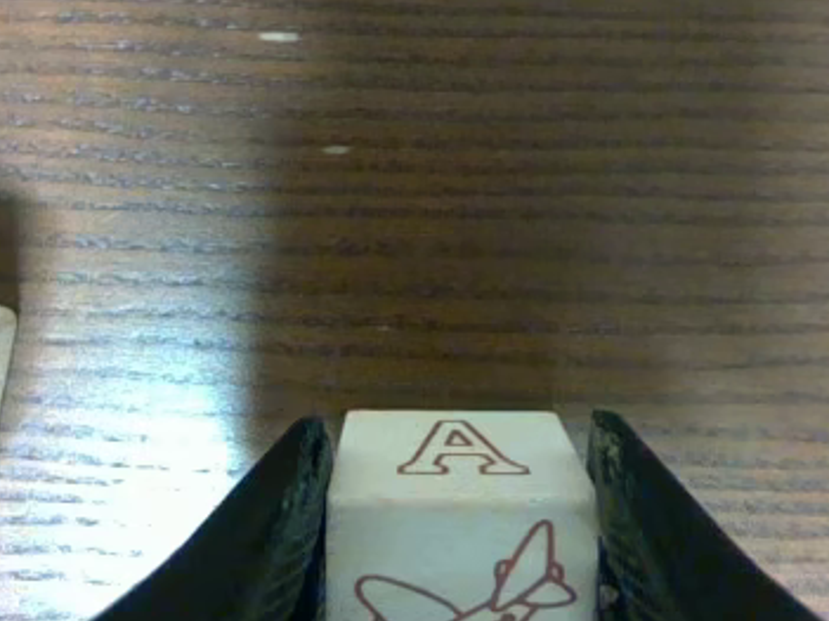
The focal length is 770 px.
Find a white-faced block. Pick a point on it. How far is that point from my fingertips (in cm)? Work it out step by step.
Where the fingertips would meet: pixel (444, 483), depth ≈ 9.5 cm
White-faced block: pixel (461, 492), depth ≈ 7.9 cm
Forward = object depth − fingertip depth = 7.9 − 9.5 = -1.6 cm
Right of the fingertips ≈ 0.2 cm
Down from the fingertips ≈ -0.5 cm
Straight-line distance = √(forward² + right² + down²) = √((-1.6)² + 0.2² + (-0.5)²) = 1.7 cm
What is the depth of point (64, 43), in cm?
10.8
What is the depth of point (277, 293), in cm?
11.1
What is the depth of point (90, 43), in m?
0.11
